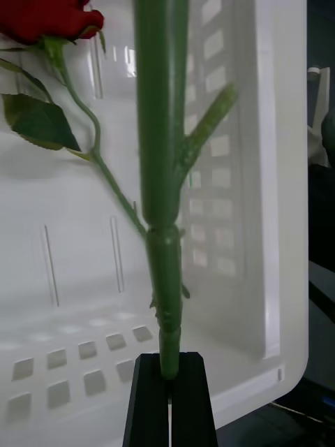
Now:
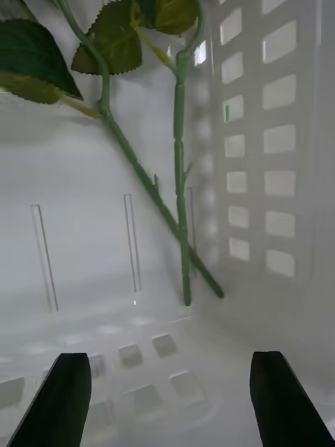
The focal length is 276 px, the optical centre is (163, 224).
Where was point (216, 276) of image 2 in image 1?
[184, 279]
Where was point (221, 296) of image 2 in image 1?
[188, 296]
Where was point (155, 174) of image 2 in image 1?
[134, 201]
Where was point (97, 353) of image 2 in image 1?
[89, 340]
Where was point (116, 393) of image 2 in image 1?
[104, 366]
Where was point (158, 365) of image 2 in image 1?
[136, 347]
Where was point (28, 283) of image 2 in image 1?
[36, 285]
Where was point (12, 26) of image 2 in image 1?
[37, 110]
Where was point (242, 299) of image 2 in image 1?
[203, 297]
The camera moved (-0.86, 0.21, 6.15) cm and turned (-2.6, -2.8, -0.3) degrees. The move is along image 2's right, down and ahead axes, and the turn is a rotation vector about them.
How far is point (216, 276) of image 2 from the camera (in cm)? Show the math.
Same point in image 1: (184, 279)
Lens distortion: small
Corrected for the turn = (184, 279) rotated by (2.6, 2.8, 0.3) degrees = (197, 266)
Disparity in x = 197 − 216 = -19 px
Pixels from centre = 197 − 163 = 34 px
Depth = (focal length × move right − pixels from centre × move ahead) ÷ disparity = (276 × (-0.86) − 34 × 6.15) ÷ (-19) = (-237.36 − 209.1) ÷ (-19) = -446.46 ÷ (-19) = 23.5 cm
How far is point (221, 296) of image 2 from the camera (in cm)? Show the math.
Same point in image 1: (188, 296)
Lens distortion: small
Corrected for the turn = (188, 296) rotated by (2.6, 2.8, 0.3) degrees = (201, 283)
Disparity in x = 201 − 221 = -20 px
Pixels from centre = 201 − 163 = 38 px
Depth = (focal length × move right − pixels from centre × move ahead) ÷ disparity = (276 × (-0.86) − 38 × 6.15) ÷ (-20) = (-237.36 − 233.7) ÷ (-20) = -471.06 ÷ (-20) = 23.6 cm
